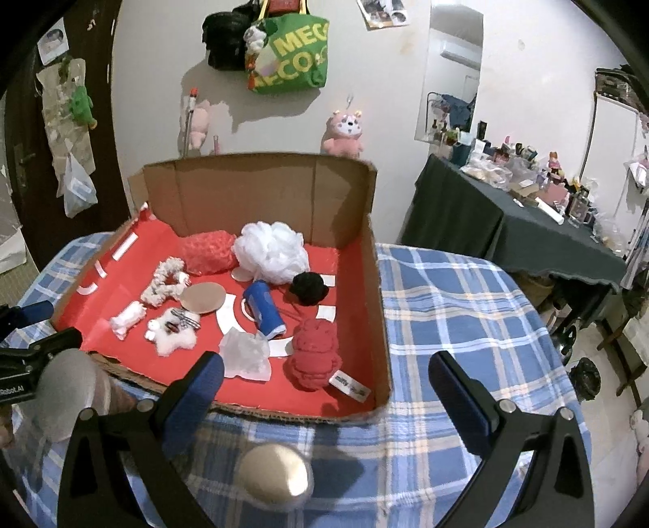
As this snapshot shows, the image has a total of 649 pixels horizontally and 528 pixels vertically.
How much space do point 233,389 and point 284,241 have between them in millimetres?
159

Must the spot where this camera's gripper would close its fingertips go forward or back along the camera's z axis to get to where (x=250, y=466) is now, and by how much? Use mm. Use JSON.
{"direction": "back", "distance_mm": 33}

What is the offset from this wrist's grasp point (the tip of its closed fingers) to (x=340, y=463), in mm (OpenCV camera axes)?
(11, 107, 30)

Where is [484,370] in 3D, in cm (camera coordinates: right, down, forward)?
(17.7, 9.8, 22.3)

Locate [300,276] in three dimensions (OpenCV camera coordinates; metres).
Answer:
(-0.027, -0.006, 0.271)

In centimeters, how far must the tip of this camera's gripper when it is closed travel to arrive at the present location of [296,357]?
8.4

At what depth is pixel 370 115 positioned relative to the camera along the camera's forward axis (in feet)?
3.119

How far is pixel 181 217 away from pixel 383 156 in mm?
1033

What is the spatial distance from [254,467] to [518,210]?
34.17 inches

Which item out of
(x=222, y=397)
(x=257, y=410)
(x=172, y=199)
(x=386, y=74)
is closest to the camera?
(x=257, y=410)

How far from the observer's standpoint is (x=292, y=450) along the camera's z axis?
0.107 meters

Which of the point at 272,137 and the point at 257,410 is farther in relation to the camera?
the point at 272,137

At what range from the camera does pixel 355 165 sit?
28.6 centimetres

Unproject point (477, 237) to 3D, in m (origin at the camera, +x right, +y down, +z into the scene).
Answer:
(0.480, -0.140, 0.669)

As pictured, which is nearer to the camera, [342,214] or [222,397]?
[222,397]

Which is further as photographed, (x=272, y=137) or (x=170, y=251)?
(x=272, y=137)

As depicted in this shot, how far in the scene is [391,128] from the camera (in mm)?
985

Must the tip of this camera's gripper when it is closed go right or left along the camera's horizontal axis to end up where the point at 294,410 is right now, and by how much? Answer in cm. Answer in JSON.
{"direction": "left", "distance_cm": 2.7}

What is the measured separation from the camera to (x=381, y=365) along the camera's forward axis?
17.0 cm

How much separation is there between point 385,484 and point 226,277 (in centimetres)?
28.8

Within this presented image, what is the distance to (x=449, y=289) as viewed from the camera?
31.8cm

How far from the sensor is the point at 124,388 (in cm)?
17.0

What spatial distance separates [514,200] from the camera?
25.92 inches

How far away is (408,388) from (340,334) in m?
0.089

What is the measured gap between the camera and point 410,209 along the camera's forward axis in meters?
1.269

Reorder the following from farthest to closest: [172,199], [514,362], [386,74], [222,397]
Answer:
[386,74]
[172,199]
[514,362]
[222,397]

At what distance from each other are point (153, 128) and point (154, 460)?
156.1 cm
